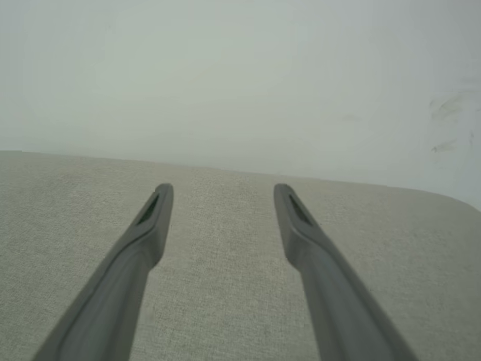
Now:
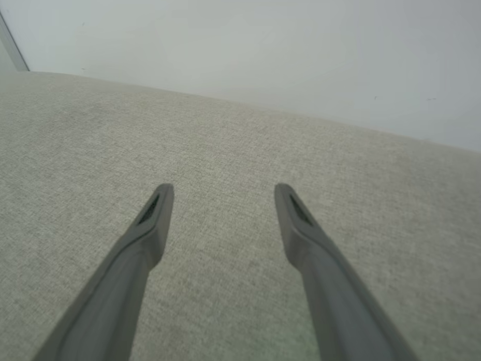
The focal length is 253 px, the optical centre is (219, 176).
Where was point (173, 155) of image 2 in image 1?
[125, 196]
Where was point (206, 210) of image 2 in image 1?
hidden
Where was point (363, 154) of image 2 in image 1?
[223, 184]
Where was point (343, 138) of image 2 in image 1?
[216, 177]
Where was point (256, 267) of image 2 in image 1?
[171, 233]
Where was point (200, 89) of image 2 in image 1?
[132, 155]
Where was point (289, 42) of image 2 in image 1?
[189, 123]
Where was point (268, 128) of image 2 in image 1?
[177, 176]
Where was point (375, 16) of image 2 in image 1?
[233, 109]
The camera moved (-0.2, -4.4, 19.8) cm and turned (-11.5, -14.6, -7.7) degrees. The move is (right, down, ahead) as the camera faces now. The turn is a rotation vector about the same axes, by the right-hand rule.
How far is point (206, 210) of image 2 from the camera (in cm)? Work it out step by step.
In image 1: hidden, so can't triangulate
Depth ~ 16.0 cm
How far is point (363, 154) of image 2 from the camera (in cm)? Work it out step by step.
In image 1: (223, 184)
Lens distortion: small
Without the rotation = (223, 184) rotated by (11.5, 14.6, 7.7) degrees = (292, 137)
Shift in x = 292 - 363 = -71 px
Pixels from centre = 292 - 219 = 73 px
Depth = (focal length * move right - pixels from centre * move ahead) / shift = (253 * (-0.2) - 73 * 19.8) / (-71) = (-50.6 - 1445.4) / (-71) = -1496 / (-71) = 21.1 cm
